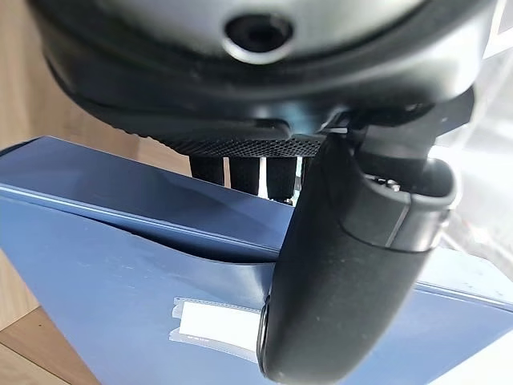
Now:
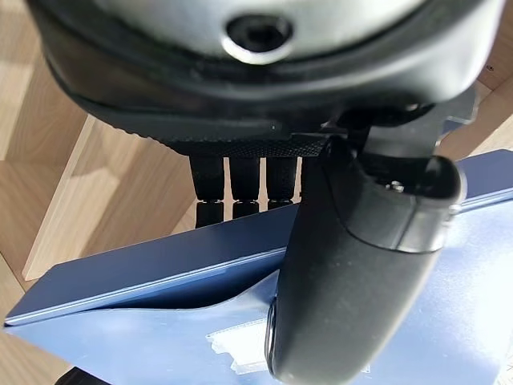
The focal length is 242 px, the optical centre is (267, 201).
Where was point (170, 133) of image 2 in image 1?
on the gripper
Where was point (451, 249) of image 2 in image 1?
hidden
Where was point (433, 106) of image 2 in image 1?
on the gripper
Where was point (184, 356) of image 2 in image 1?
[82, 331]
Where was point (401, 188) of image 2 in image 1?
on the gripper
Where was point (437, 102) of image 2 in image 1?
on the gripper
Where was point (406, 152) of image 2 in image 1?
on the gripper
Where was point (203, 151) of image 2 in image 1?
on the gripper
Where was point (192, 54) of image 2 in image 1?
on the gripper
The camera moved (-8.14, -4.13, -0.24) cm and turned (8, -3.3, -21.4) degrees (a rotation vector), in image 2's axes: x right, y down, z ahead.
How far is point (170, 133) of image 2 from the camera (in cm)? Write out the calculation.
Same point in image 1: it moves with the camera, so can't triangulate
Depth ≈ 6.5 cm
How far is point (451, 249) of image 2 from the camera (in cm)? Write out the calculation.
Same point in image 1: hidden, so can't triangulate
Depth ≈ 10.7 cm
